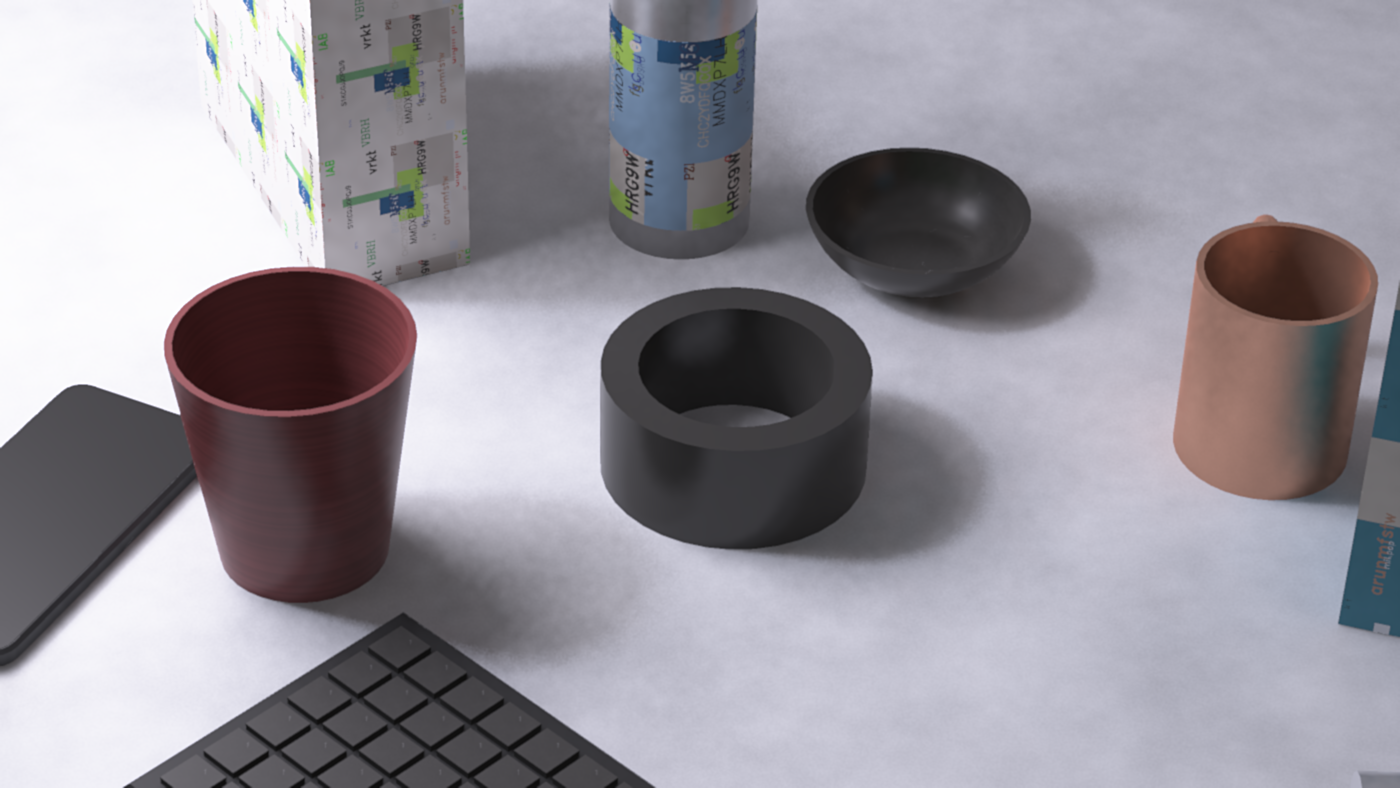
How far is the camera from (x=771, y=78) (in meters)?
1.549

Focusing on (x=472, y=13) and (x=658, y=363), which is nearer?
(x=658, y=363)

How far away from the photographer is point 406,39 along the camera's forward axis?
1.346 meters

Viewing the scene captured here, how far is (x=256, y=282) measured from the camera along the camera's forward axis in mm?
1249

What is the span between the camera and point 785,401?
1343mm

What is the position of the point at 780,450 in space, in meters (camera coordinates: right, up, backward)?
(0.030, -0.021, -1.254)

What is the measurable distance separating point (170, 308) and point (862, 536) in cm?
31.6

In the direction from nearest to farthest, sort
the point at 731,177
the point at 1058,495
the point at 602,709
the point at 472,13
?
the point at 602,709
the point at 1058,495
the point at 731,177
the point at 472,13

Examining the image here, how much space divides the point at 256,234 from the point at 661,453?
26.6 centimetres

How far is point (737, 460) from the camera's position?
1.254 metres

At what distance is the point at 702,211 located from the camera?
1.419 metres

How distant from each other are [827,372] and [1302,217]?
0.274 metres

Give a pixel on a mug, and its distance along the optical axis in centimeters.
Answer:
(1271, 373), 127.4 centimeters

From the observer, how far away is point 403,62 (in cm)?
135.1

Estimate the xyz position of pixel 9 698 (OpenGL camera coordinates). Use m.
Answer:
(-0.248, -0.109, -1.206)

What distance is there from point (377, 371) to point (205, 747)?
0.167m

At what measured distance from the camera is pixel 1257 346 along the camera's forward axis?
4.164 ft

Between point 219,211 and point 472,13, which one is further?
point 472,13

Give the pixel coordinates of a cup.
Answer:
(301, 467)
